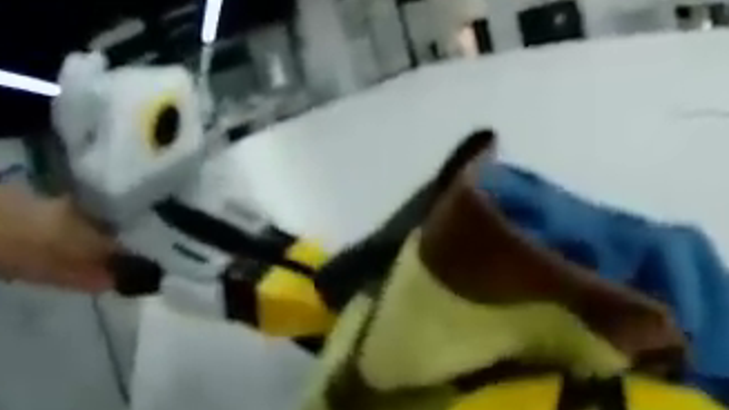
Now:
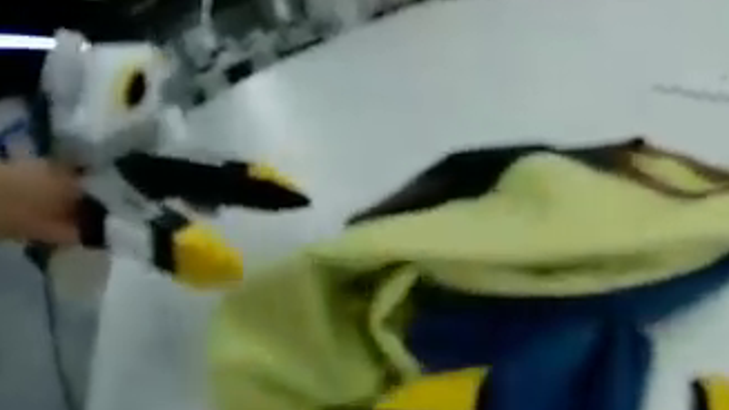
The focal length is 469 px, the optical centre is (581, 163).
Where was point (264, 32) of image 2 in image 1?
[262, 97]
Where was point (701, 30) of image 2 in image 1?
[705, 68]
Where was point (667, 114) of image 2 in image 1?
[689, 128]
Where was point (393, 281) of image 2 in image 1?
moved
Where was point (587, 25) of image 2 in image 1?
[600, 72]
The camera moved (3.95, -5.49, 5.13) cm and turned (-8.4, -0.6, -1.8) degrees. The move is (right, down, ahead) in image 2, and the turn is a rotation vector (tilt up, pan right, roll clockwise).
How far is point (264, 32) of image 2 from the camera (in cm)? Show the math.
In image 1: (262, 97)
Lens distortion: too large to triangulate
Depth ≈ 446.0 cm
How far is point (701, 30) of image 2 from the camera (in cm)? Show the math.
In image 1: (705, 68)
Lens distortion: too large to triangulate
Depth ≈ 60.0 cm
